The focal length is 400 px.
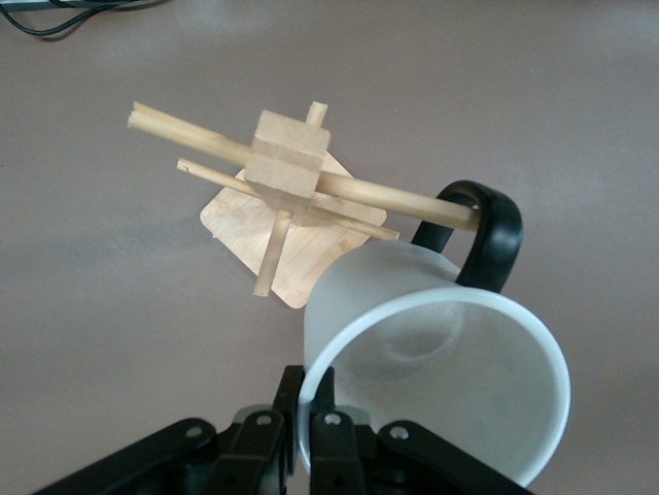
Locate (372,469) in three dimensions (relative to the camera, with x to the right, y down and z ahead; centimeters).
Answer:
(1.1, 5.9, 10.8)

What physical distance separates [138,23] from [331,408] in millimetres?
504

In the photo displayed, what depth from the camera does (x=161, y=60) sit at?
0.457 metres

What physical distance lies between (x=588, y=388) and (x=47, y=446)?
662 millimetres

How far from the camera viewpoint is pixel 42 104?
44.7 cm

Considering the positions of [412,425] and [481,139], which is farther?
[481,139]

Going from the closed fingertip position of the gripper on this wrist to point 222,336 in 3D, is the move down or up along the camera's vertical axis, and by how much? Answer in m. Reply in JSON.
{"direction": "down", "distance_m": 0.038}

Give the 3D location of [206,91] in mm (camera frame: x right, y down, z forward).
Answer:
(-147, -187, 463)

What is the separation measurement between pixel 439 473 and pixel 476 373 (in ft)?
0.332

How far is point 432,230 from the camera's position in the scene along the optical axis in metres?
0.177

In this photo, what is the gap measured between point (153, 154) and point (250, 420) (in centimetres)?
41.9

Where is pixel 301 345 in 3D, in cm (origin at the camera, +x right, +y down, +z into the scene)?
(-3.8, 11.2, 47.8)

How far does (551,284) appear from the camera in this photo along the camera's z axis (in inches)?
19.91

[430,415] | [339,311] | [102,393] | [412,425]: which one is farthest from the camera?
[102,393]

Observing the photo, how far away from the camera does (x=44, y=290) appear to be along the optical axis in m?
0.450

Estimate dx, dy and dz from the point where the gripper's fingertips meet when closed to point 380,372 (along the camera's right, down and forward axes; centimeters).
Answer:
(3.6, 0.3, 5.0)

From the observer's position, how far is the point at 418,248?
177mm

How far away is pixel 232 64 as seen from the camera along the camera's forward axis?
18.30 inches

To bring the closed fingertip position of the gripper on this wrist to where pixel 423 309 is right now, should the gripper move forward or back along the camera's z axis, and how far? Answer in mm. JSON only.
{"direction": "forward", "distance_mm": 40}

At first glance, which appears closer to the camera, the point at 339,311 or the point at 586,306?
the point at 339,311

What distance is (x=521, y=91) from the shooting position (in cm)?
49.7

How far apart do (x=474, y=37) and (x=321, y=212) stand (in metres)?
0.326

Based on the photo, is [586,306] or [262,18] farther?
[586,306]

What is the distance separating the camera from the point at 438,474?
0.094m

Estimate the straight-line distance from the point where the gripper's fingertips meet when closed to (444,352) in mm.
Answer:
82

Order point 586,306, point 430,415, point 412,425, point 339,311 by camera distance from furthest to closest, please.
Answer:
point 586,306 > point 430,415 > point 339,311 > point 412,425

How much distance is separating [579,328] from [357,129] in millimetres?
379
